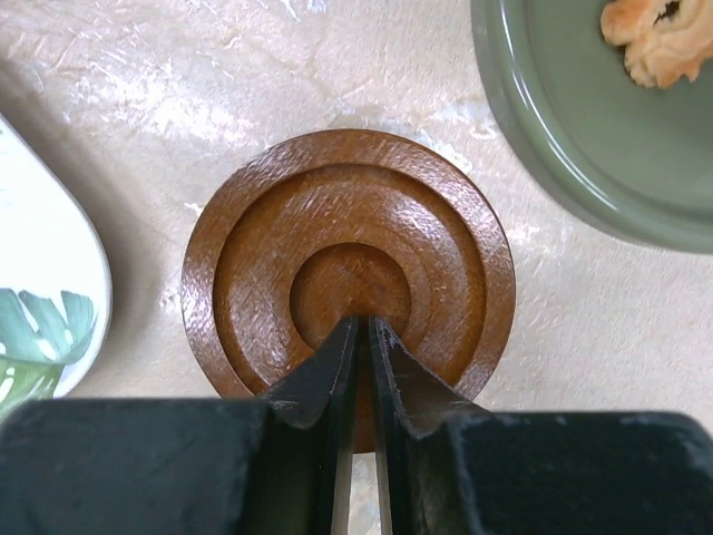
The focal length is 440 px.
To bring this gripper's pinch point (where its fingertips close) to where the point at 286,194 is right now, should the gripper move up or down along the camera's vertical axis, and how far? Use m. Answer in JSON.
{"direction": "up", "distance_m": 0.044}

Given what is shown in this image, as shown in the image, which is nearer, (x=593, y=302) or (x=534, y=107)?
(x=534, y=107)

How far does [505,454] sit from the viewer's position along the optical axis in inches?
1.24

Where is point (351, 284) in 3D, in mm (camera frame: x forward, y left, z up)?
(153, 5, -4)

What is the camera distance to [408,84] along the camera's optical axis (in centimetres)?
14.1

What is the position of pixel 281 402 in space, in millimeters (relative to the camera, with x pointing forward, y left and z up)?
(78, 15, -23)

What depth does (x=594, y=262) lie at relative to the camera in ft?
0.505

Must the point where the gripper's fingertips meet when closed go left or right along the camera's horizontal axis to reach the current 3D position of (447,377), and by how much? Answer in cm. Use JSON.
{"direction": "right", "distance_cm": 3.0}

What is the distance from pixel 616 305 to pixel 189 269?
0.491 ft

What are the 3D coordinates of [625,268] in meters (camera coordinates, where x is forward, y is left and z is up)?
(0.155, -0.093, 0.002)

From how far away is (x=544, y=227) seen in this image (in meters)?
0.151

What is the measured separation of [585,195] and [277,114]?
4.02 inches

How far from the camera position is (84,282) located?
14.6cm

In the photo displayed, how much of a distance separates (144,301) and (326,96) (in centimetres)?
9.4

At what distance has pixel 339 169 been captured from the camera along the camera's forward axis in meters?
0.143

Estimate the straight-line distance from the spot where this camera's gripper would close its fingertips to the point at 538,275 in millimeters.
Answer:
65

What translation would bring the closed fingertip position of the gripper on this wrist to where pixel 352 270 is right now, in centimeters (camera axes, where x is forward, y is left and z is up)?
(0.3, 0.3, 1.9)

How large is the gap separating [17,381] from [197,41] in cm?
13.2

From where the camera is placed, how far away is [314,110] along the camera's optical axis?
5.58 inches

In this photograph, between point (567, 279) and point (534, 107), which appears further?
point (567, 279)

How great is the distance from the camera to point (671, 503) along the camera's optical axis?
29 millimetres

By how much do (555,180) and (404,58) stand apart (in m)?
0.062

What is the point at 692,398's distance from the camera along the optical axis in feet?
0.543

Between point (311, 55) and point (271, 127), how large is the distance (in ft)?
0.085
